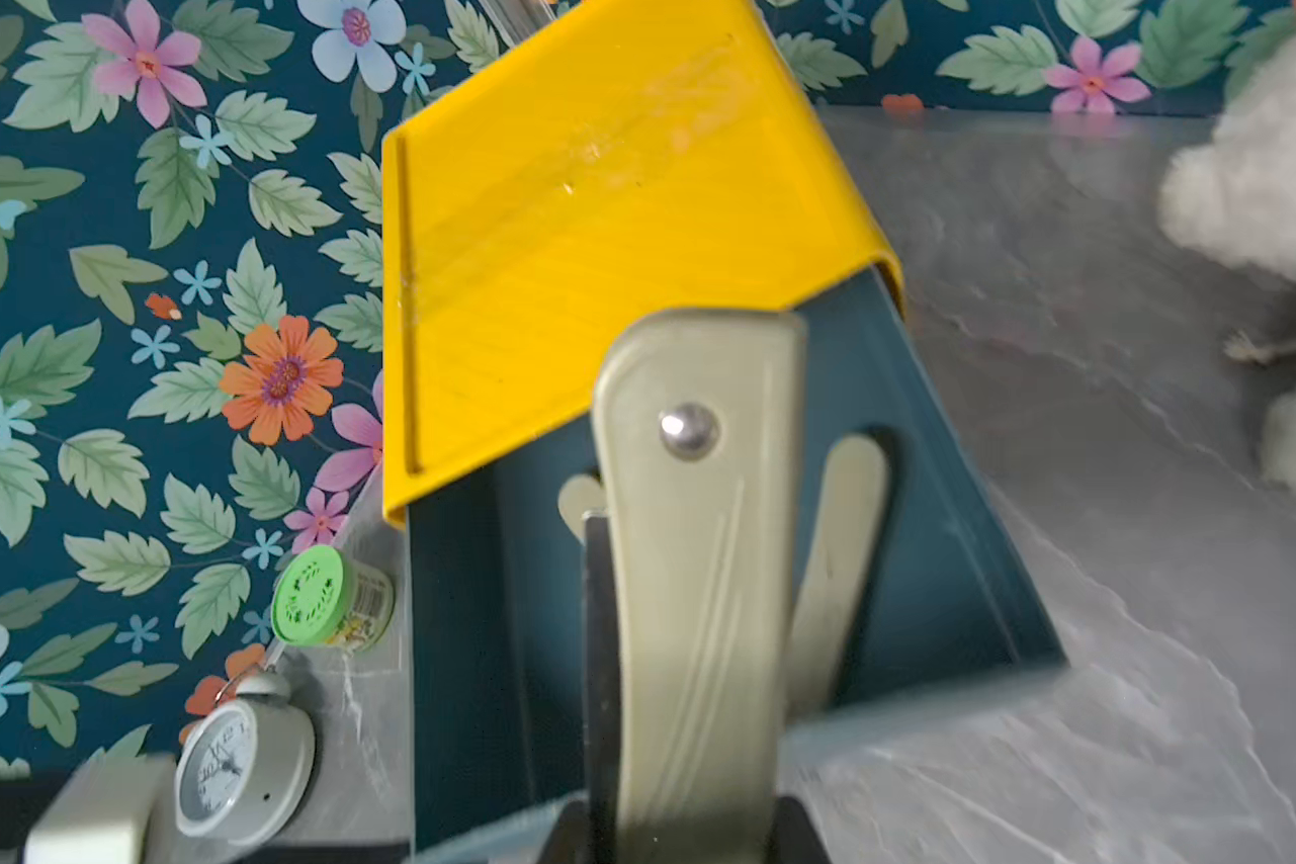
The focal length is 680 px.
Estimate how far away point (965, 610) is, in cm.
20.9
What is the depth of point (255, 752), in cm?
45.9
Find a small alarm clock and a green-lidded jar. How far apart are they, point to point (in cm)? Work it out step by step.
Small alarm clock: at (251, 746), depth ≈ 46.3 cm
Green-lidded jar: at (332, 606), depth ≈ 47.5 cm
Offset in the image plane ≈ 10.0 cm
Depth offset = 47.5 − 46.3 = 1.2 cm
Total distance = √(offset in the image plane² + depth offset²) = √(10.0² + 1.2²) = 10.1 cm
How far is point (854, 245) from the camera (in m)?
0.194
